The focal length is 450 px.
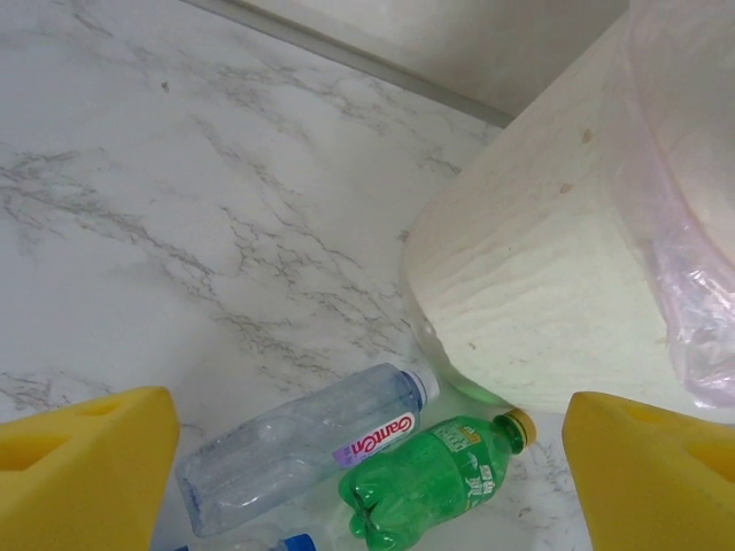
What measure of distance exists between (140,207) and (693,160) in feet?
1.071

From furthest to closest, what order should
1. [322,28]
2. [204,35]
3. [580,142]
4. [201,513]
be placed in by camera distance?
1. [322,28]
2. [204,35]
3. [201,513]
4. [580,142]

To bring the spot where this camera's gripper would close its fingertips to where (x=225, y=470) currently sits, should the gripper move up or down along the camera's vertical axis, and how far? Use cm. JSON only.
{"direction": "down", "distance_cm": 8.9}

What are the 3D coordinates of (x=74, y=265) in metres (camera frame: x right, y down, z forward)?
(-0.195, -0.005, 0.297)

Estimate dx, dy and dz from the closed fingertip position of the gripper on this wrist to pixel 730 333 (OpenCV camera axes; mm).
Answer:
(131, -8, 65)

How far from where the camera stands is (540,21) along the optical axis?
0.421 metres

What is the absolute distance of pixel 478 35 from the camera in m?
0.442

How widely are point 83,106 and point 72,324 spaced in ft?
0.537

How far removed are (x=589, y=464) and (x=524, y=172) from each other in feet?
0.632

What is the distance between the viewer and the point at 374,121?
1.434ft

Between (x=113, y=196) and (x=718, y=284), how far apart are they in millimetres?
351

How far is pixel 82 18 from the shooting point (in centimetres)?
34.9

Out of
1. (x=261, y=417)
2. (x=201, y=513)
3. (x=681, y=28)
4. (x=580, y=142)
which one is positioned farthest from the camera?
(x=261, y=417)

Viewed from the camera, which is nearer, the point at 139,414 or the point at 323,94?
the point at 139,414

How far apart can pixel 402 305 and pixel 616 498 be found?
315 mm

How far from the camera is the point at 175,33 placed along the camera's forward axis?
0.377m

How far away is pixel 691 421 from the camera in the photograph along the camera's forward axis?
7.6cm

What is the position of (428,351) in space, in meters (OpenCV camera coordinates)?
(0.052, 0.065, 0.374)

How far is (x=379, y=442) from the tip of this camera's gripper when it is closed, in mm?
218

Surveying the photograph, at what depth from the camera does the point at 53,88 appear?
0.325 m

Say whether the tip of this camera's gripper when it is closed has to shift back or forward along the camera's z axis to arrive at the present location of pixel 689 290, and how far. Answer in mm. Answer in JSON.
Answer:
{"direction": "forward", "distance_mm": 71}

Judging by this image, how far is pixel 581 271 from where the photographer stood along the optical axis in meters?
0.213

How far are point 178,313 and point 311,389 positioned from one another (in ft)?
0.364

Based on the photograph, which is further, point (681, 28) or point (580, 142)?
point (580, 142)

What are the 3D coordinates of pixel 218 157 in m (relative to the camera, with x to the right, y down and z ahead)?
(-0.119, -0.093, 0.361)

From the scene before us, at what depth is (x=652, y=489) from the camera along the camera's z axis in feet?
0.219

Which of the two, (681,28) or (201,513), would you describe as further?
(201,513)
